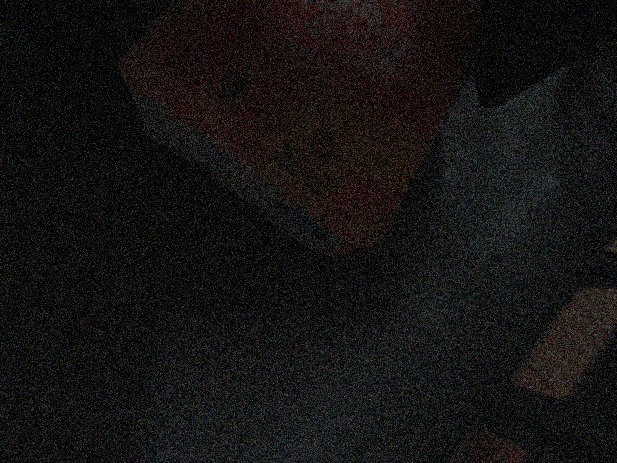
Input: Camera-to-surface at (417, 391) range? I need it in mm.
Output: 85 mm
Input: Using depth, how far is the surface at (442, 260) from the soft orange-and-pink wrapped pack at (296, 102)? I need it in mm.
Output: 52 mm
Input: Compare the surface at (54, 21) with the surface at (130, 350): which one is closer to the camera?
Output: the surface at (54, 21)
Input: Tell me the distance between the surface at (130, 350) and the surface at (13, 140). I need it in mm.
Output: 50 mm
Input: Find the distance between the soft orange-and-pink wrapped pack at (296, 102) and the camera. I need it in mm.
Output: 68 mm
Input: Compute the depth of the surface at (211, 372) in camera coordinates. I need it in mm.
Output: 84 mm
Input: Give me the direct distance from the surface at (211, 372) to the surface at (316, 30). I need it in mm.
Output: 68 mm
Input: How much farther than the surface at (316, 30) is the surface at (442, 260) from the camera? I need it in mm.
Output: 26 mm
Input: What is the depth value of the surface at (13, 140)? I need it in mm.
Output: 88 mm
